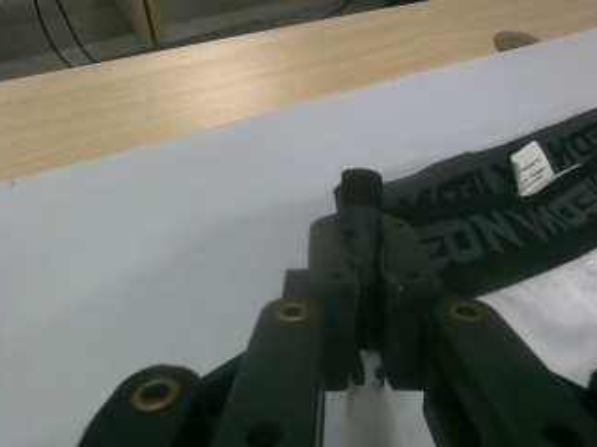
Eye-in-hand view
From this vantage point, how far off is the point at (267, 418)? 0.050 m
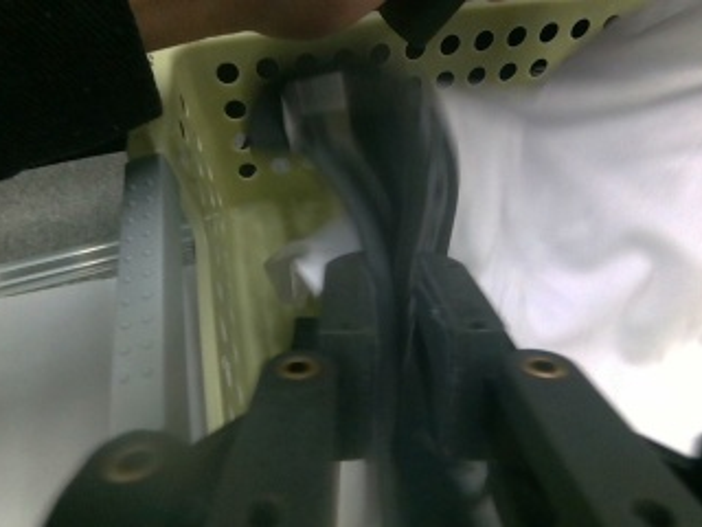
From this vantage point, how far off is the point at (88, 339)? 0.188 m
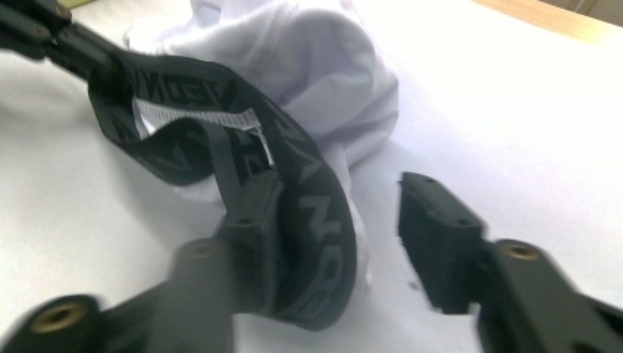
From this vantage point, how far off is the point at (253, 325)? 0.147 m
